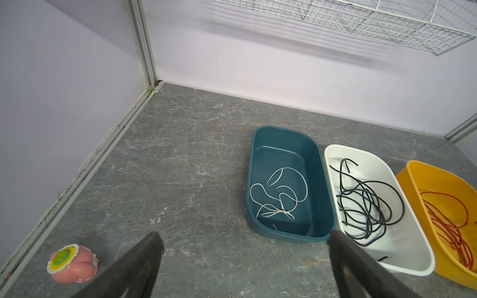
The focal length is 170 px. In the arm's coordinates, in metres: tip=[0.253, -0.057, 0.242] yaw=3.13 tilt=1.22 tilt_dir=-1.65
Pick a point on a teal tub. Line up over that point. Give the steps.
Teal tub: at (284, 144)
Where the gripper would land: (213, 289)
Offset right in the image ≈ 0.157 m
Offset up in the image ≈ 0.285 m
Image right, in the arm's axes = (cos(yaw), sin(yaw)) = (cos(3.13), sin(3.13)) = (-1.000, 0.012)
Image up, in the arm's axes = (-sin(yaw), cos(yaw)) = (-0.012, -1.000)
Move = offset right * image right + offset up * image up = 0.157 * (-1.000, 0.012) + 0.285 * (-0.012, -1.000) = (-0.160, -0.283) m
Goal = tip + move = (0.253, -0.057) + (-0.160, -0.283) = (0.093, -0.340) m
Distance to move = sqrt((-0.160)^2 + (-0.283)^2) = 0.325 m
Lined up to begin with (within 0.02 m)? 0.325 >= 0.02, so no
